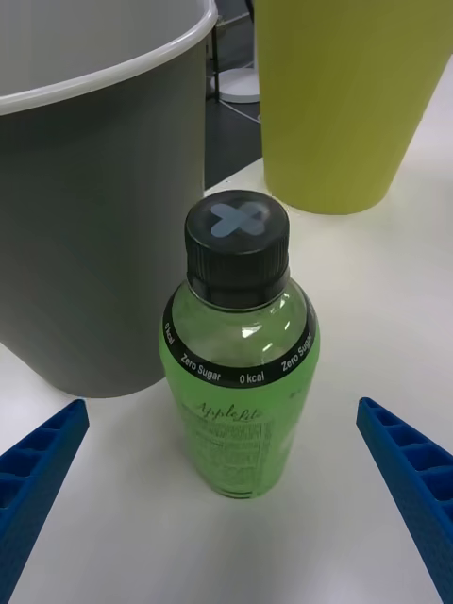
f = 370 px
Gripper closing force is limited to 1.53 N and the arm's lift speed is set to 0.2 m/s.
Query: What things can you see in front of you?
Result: A bottle, a gray bin, a yellow-green bin and a white surface.
Query: What's the spatial distance between the bottle near (242, 378) and the green bin near (341, 93)?
Result: About 0.305 metres, straight-line.
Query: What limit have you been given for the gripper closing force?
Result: 1.53 N
Query: What's the straight distance from pixel (203, 214) over to the gray bin near (93, 237)?
Result: Straight line: 0.081 metres.
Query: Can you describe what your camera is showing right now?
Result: A green bottle with a black cap stands on a white surface between my blue gripper fingers, with a gray bin and a yellow-green bin behind it.
Query: How long would a straight line from pixel (145, 184) to pixel (51, 303) be?
Result: 0.080 metres or so.
